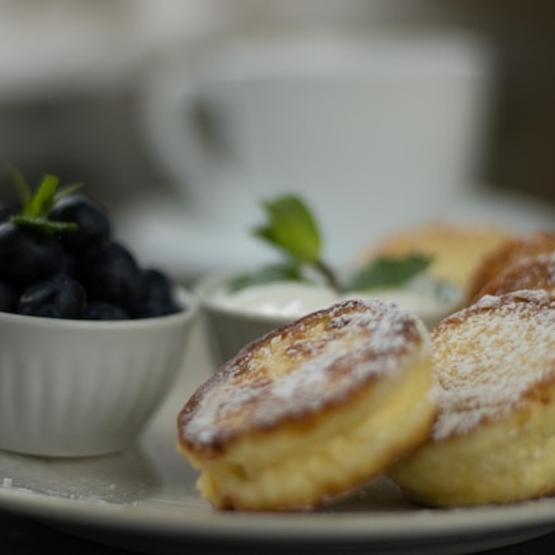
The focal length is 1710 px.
[request] Is the mint sprig at (306, 253) nearer to the camera than the pile of blueberry at (51, 265), or the other way round?
A. the pile of blueberry B. the mint sprig
[reply] A.
[request] Estimate the distance between the camera and the blueberry at (24, 254).
A. 15 in B. 30 in C. 4 in D. 8 in
[reply] A.
[request] Depth to the spot at (453, 152), please.
A. 17 in B. 26 in
[reply] B.
[request] How far is the small white dish at (56, 374) from me, looking through this camera?
A. 8 in B. 16 in
[reply] B.
[request] Range to the spot at (459, 153)?
A. 48 in B. 86 in C. 26 in
[reply] C.
[request] Which is the closer of the two, the spot at (181, 477) or the spot at (547, 366)?
A. the spot at (181, 477) B. the spot at (547, 366)
[reply] B.
[request] Can you estimate how far the spot at (453, 152) is from the blueberry at (24, 254)?
A. 18 in B. 12 in
[reply] B.
